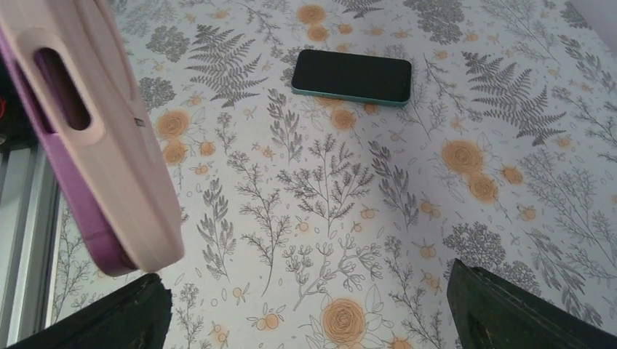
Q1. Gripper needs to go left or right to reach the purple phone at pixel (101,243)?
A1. Confirmed: left.

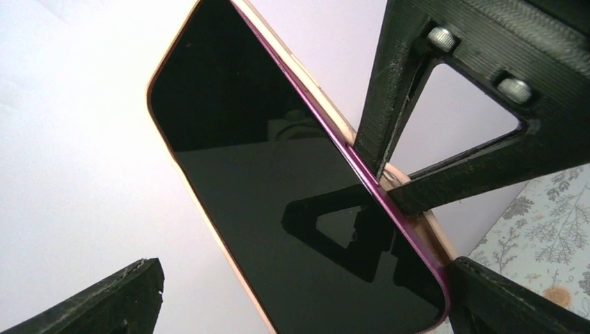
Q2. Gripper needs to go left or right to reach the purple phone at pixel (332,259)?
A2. Confirmed: right.

